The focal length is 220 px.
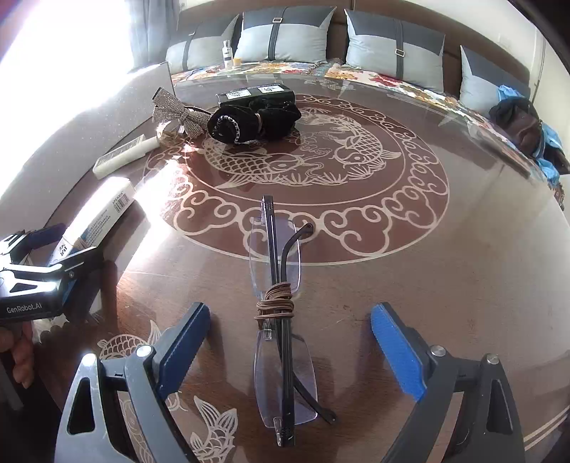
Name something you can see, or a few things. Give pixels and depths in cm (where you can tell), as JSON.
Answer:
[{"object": "black hair scrunchie", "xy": [248, 120], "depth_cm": 18.3}, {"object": "folded glasses", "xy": [281, 321]}]

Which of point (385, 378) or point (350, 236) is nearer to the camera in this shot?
point (385, 378)

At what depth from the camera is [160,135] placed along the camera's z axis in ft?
0.69

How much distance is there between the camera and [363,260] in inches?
5.42

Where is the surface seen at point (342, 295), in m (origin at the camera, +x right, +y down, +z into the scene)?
(0.032, 0.030, 0.125)

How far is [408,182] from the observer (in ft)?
0.60

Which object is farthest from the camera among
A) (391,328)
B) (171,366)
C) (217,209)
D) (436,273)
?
(217,209)

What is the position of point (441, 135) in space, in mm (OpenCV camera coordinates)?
(252, -180, 263)

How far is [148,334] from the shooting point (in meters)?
0.11

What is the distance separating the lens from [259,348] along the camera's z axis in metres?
0.11

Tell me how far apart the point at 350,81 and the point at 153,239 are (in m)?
0.54

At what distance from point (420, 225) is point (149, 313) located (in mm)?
209

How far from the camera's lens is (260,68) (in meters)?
0.77

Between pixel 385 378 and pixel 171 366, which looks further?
pixel 385 378

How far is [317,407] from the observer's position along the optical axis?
8.9 cm

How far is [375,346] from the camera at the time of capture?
10.7 centimetres

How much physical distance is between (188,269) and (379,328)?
0.399 feet

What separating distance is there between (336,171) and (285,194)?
0.183ft
